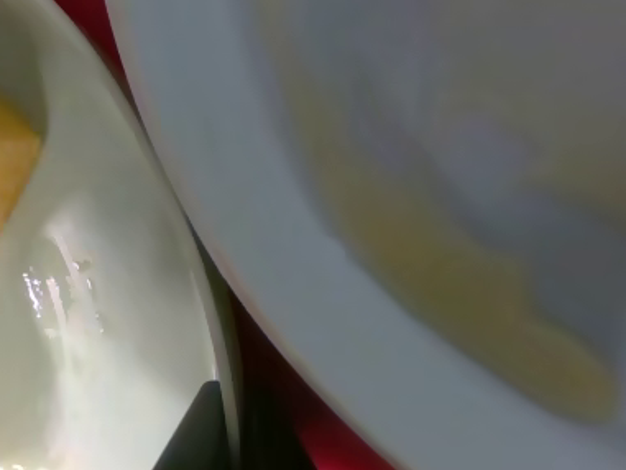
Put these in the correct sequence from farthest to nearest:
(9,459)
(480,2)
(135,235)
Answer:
(9,459), (135,235), (480,2)

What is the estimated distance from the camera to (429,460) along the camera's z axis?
79 mm

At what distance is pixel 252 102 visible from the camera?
0.082 m

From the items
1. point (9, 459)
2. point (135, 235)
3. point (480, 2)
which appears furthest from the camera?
point (9, 459)

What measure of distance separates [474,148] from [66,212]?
78mm

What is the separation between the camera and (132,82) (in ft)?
0.249

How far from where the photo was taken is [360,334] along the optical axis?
0.084 metres

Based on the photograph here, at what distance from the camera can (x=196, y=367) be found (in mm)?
102

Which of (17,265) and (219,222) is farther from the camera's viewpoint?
(17,265)

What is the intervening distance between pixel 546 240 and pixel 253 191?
4.2 cm

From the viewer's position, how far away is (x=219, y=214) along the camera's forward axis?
8.0 centimetres

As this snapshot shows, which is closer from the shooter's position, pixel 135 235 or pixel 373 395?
pixel 373 395

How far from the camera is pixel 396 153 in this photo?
0.273 feet

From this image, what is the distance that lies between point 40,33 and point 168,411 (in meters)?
0.081

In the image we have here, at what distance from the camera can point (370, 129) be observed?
8.3cm

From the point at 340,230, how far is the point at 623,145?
0.039 m

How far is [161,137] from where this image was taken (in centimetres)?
7.7

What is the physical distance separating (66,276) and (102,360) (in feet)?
0.064

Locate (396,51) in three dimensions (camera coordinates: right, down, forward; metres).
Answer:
(0.012, -0.027, 0.080)

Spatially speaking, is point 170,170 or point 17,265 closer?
point 170,170

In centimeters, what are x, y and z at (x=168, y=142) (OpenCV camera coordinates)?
(-2.2, -1.4, 7.8)

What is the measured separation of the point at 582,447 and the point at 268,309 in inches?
1.90

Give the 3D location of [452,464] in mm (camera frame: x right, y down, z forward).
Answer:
(19, 32, 79)
